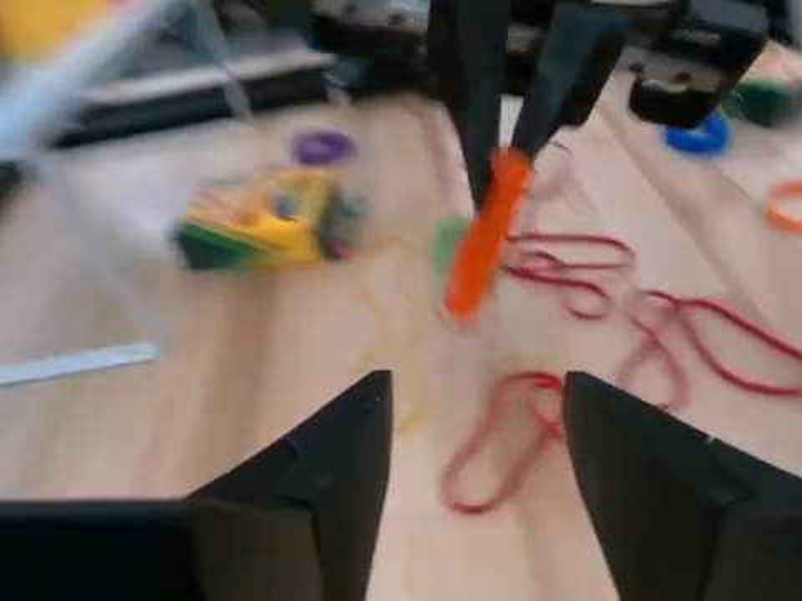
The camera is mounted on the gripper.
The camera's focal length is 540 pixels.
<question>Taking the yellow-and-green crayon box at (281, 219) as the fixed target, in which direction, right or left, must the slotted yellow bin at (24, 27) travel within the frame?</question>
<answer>right</answer>
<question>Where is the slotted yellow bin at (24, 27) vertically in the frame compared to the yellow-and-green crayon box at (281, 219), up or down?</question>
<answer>up</answer>
